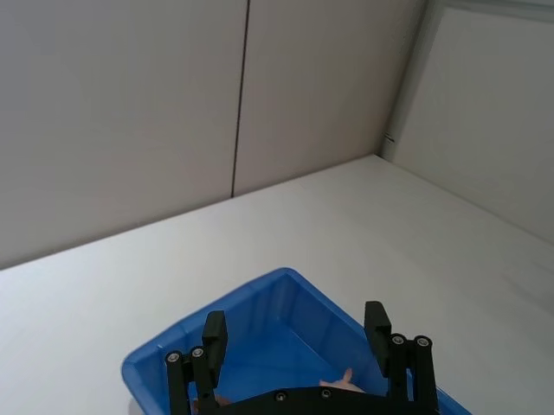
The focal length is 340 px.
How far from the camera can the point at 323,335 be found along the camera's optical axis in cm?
33.0

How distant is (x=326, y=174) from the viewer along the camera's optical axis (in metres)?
0.694

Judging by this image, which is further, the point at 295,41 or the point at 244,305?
the point at 295,41

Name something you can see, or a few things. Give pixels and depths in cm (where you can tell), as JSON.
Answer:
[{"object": "pink doll", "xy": [338, 382]}, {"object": "box", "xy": [259, 303], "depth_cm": 32.7}]

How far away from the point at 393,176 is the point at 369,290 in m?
0.366

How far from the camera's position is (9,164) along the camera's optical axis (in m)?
0.338

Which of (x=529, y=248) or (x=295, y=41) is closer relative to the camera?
(x=295, y=41)

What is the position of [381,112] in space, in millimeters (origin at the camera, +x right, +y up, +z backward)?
(229, 199, -757)

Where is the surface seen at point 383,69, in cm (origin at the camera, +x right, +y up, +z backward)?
(21.2, 26.7, -68.3)

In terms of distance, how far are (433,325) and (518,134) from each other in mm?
418

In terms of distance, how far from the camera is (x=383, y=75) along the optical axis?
0.693m

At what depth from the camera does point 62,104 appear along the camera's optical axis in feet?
1.123

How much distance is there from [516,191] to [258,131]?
1.629ft

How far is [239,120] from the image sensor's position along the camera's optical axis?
507 millimetres

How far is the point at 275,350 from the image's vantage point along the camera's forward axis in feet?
1.120

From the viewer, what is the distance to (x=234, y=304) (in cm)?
29.6

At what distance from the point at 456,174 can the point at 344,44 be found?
1.167ft
